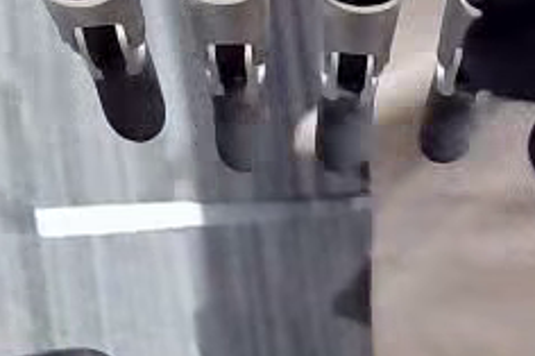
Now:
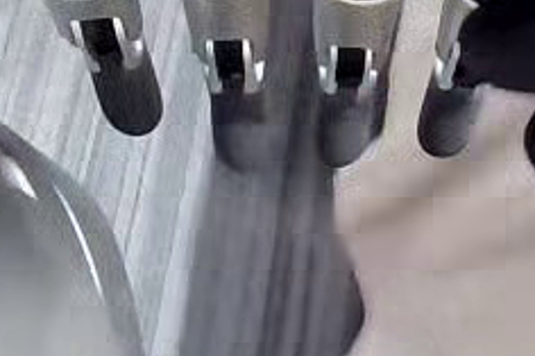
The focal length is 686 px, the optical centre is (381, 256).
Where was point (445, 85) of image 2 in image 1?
on the gripper
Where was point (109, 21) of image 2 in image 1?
on the gripper
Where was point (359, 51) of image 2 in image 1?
on the gripper
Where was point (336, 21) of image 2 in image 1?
on the gripper
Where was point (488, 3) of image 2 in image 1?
on the gripper
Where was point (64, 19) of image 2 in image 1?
on the gripper
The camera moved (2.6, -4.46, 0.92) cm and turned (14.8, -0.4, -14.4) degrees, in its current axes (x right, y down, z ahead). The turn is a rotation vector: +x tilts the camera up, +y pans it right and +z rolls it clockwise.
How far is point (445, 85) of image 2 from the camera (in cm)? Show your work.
Match in image 1: it moves with the camera, so can't triangulate
Depth by eye ≈ 14.9 cm
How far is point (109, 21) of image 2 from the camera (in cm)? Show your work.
Match in image 1: it moves with the camera, so can't triangulate
Depth by eye ≈ 14.1 cm
